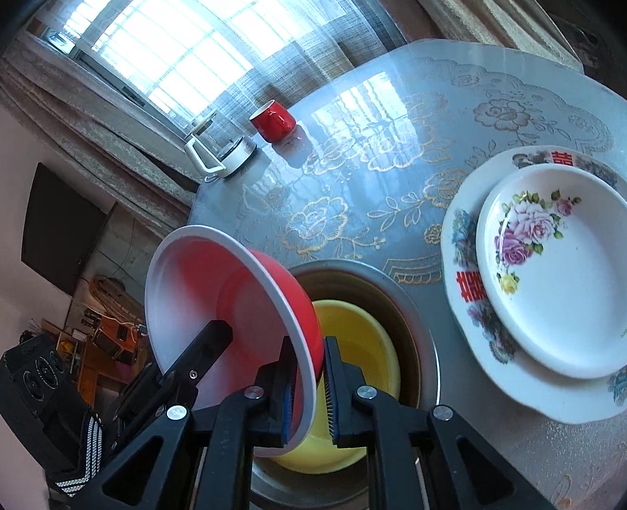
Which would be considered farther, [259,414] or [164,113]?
[164,113]

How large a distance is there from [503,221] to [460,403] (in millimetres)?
125

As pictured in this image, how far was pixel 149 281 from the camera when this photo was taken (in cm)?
11.9

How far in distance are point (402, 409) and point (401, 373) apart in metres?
0.048

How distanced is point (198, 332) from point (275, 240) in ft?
0.648

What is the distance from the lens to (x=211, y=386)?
132 millimetres

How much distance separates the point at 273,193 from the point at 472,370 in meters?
0.370

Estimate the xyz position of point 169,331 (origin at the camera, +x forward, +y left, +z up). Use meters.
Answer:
(0.129, 0.088, -0.045)

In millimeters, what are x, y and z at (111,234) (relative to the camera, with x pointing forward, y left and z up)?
(1126, 1189, 149)

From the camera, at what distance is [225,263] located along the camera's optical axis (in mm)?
132

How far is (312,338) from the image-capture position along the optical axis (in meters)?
0.092

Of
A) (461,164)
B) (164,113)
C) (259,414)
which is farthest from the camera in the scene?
(164,113)

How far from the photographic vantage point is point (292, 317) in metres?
0.084

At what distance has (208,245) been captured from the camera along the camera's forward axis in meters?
0.118

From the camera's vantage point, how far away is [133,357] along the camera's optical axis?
1420 millimetres

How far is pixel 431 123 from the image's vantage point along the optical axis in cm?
27.8

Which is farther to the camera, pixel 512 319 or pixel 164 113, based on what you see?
pixel 164 113

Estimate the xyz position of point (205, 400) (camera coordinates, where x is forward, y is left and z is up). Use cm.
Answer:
(12.5, 6.7, -8.9)

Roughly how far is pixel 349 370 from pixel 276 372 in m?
0.027

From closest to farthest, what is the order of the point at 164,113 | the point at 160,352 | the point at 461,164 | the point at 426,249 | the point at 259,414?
the point at 259,414 < the point at 160,352 < the point at 426,249 < the point at 461,164 < the point at 164,113

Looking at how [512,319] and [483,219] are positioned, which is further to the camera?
[483,219]

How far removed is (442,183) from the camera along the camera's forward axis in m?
0.218

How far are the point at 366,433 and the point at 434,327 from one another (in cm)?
11.9
